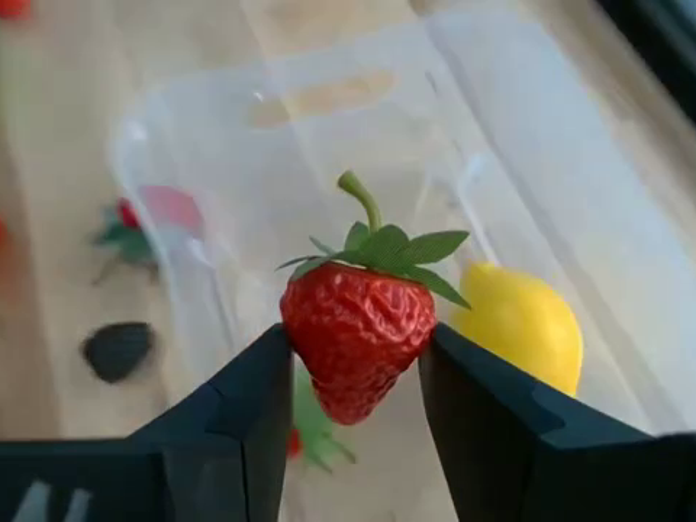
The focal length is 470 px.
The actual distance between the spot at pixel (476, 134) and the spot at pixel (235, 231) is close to 12.7 cm.
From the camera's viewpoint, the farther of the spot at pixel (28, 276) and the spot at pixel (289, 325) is the spot at pixel (28, 276).
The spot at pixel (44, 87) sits 23.6 cm from the camera.
